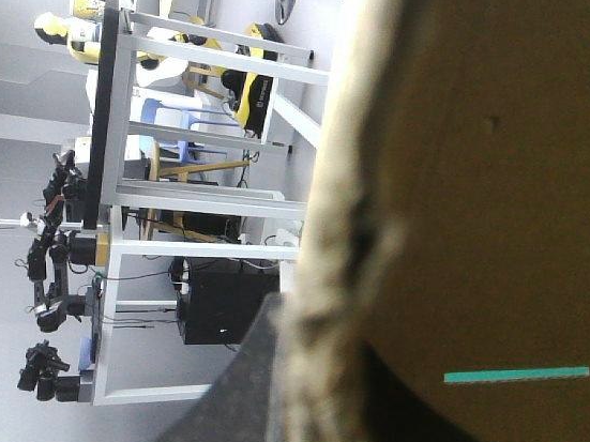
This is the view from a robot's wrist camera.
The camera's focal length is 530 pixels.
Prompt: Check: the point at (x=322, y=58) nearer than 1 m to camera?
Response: no

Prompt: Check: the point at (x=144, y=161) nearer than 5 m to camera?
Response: yes

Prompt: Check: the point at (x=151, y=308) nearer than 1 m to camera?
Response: no

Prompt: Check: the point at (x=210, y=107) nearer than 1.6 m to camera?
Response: no

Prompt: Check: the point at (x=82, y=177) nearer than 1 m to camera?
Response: no

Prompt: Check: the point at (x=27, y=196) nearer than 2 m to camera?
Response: no

